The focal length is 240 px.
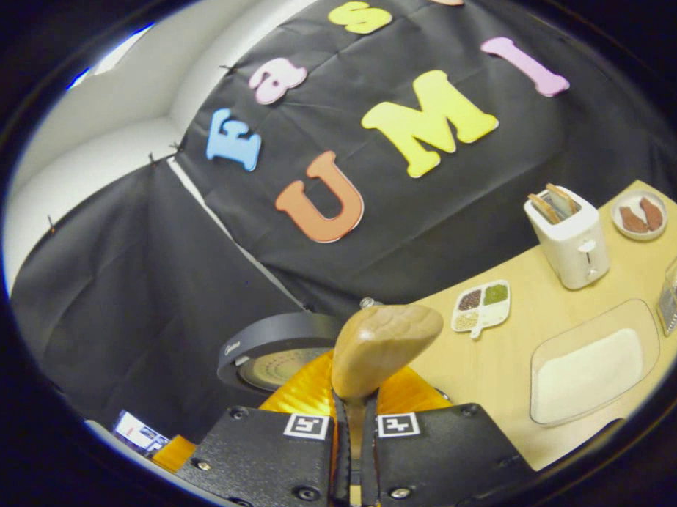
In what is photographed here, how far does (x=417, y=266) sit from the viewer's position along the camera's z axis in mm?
785

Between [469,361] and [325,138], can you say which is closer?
[469,361]

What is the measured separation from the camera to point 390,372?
0.076 meters

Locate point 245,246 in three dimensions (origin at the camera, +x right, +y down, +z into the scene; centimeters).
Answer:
(-37.4, -3.2, 90.0)

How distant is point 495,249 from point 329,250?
58.1 centimetres

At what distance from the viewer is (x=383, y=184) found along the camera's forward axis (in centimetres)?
71.9

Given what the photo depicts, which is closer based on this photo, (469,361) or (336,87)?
(469,361)

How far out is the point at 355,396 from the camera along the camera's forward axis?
82 millimetres

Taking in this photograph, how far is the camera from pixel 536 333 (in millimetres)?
317

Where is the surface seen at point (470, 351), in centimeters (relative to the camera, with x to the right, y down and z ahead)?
(29.1, 24.8, 42.4)

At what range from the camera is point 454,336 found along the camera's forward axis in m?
0.503

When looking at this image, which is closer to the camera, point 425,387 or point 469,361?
point 425,387

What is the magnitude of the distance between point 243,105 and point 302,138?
0.339 meters

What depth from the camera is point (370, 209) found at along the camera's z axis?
0.768 meters

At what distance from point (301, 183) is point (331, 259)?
0.332m

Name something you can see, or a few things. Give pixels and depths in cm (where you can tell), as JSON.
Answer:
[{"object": "cooker lid", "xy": [278, 360]}, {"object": "wire chopstick holder", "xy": [676, 292]}, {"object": "wooden table", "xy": [538, 318], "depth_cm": 34.1}, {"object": "white toaster", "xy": [571, 237]}, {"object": "spoon", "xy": [384, 347], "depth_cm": 7.1}]

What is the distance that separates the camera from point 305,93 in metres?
0.641

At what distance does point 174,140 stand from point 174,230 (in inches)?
21.07
